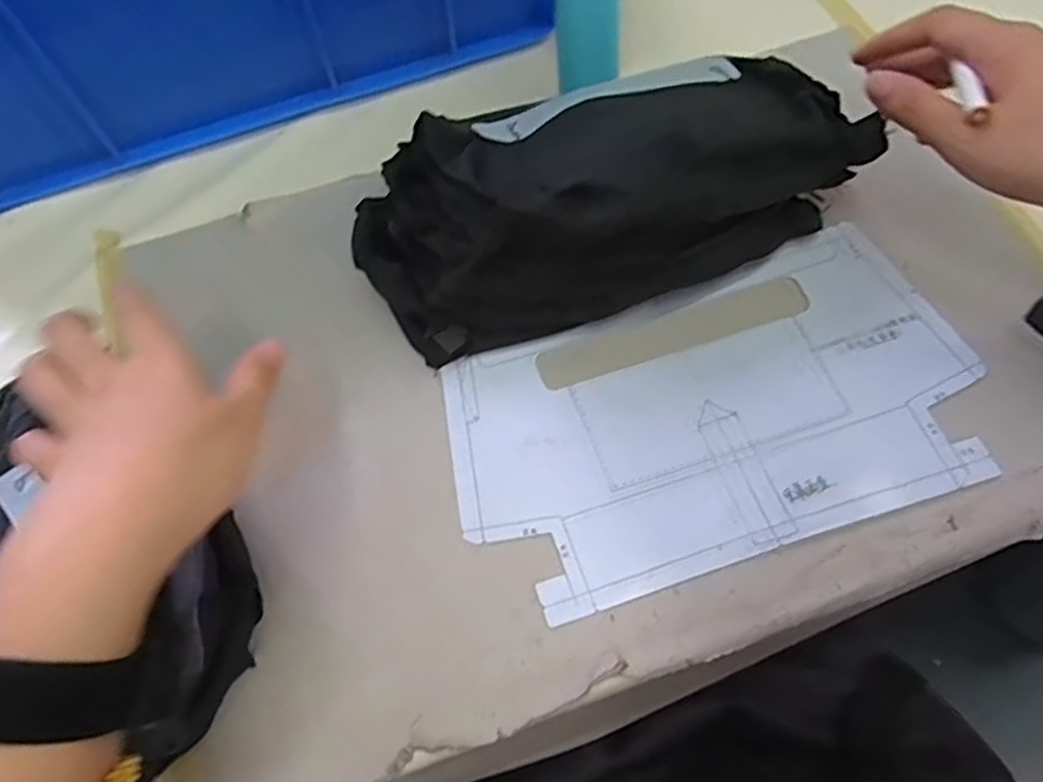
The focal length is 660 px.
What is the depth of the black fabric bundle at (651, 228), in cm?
38.1
